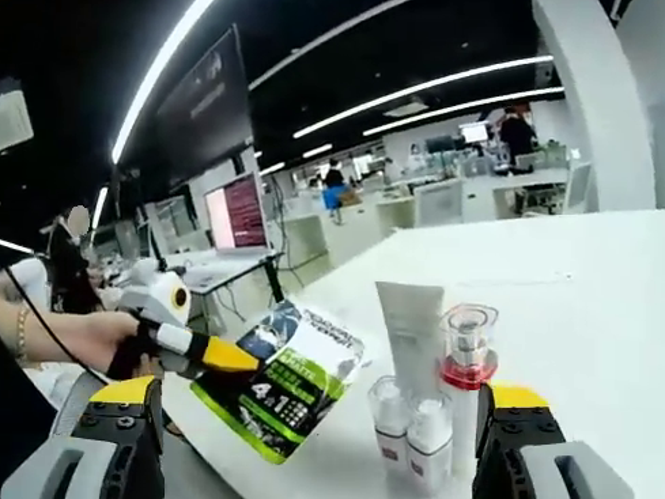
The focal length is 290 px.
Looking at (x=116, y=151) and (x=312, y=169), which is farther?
(x=312, y=169)

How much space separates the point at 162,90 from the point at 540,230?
3793 mm

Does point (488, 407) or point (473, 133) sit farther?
point (473, 133)

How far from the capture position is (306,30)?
8.019 ft

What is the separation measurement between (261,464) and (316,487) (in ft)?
0.25

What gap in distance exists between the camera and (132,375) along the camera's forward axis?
0.23 metres

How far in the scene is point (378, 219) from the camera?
2845 mm

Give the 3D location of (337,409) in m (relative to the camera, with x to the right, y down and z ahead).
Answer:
(0.010, 0.208, 0.331)

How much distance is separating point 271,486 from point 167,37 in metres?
2.75

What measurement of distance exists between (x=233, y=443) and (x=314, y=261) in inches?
153.42

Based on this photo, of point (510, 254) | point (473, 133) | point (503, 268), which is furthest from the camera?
point (473, 133)

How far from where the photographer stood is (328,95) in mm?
4330

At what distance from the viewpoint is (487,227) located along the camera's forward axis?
38.84 inches

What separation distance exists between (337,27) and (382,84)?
2019 millimetres

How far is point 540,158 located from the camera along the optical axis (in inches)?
110.15

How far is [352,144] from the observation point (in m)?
5.77

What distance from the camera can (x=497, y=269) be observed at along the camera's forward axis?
1.998 feet

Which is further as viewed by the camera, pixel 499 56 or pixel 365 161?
pixel 365 161

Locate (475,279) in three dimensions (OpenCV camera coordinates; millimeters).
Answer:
(330, 68, 601)

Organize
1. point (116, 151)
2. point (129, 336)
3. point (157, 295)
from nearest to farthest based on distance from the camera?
point (129, 336) → point (157, 295) → point (116, 151)

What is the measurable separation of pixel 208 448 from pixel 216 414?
16.3 cm

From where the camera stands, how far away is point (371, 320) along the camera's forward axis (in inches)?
22.08

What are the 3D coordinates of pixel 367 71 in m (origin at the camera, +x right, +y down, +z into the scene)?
(0.573, -2.673, 3.698)
